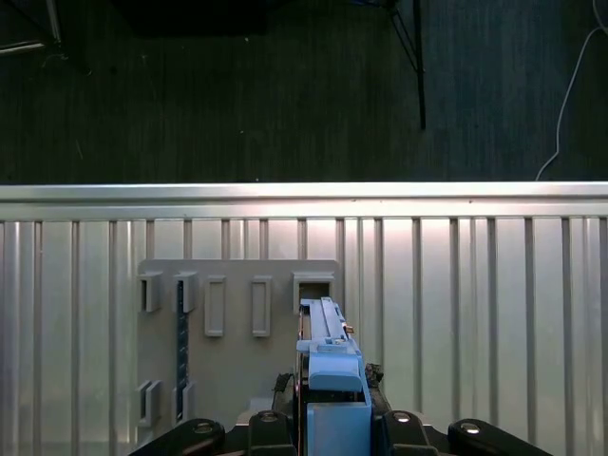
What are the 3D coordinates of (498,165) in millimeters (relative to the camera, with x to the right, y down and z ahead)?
(629, -216, 1211)

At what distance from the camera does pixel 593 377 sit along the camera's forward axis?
1.279ft

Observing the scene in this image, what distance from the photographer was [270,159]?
3.974 ft

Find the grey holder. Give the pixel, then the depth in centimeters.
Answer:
(238, 371), 37.9 centimeters

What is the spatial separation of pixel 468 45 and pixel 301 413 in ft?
4.593

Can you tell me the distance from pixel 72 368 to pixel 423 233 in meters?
0.392

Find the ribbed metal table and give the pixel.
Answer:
(475,286)

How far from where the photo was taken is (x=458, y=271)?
392 mm

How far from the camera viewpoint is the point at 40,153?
121.9cm

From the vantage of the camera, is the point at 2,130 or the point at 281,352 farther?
the point at 2,130

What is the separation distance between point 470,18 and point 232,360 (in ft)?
4.418

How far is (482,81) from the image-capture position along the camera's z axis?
4.005 feet

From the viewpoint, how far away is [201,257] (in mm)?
389

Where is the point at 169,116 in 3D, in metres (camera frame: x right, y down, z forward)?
(-0.439, -0.377, 1.218)

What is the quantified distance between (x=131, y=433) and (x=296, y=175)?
36.40 inches

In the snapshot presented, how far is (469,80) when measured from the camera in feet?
4.005

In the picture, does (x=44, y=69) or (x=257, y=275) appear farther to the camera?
(x=44, y=69)

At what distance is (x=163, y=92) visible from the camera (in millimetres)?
1219

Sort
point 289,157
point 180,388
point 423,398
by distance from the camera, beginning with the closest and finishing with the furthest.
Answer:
point 180,388
point 423,398
point 289,157
